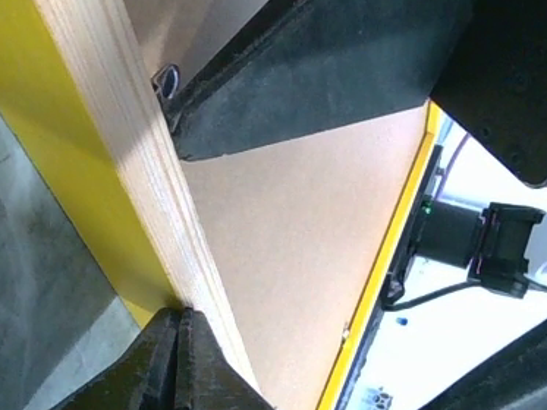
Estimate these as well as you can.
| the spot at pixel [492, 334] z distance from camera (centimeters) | 162.8 |
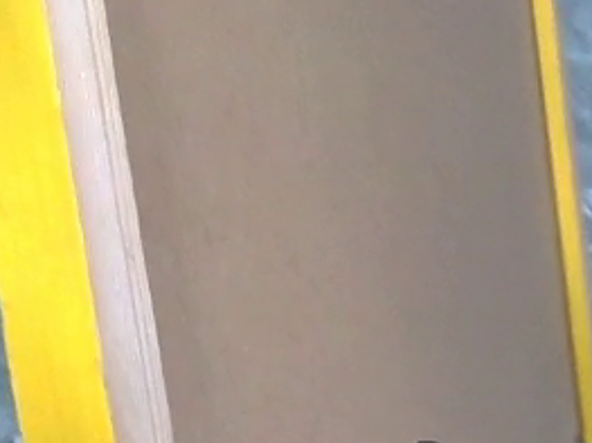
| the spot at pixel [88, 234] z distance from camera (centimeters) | 13.9 |
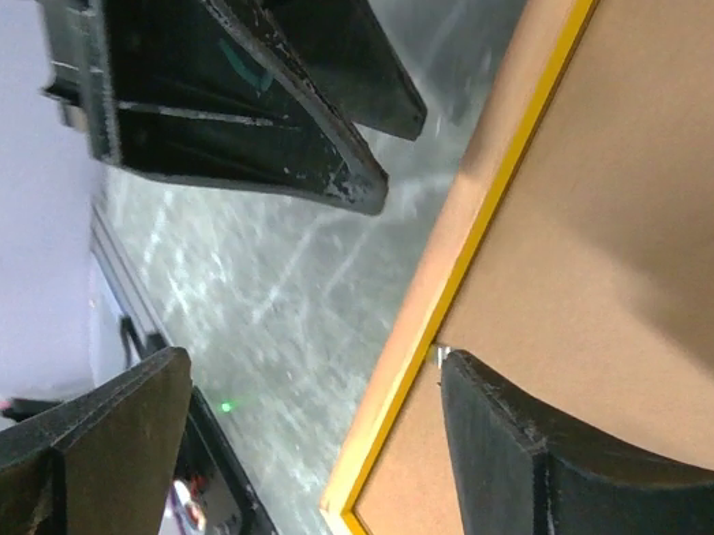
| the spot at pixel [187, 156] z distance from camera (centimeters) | 17.8 |
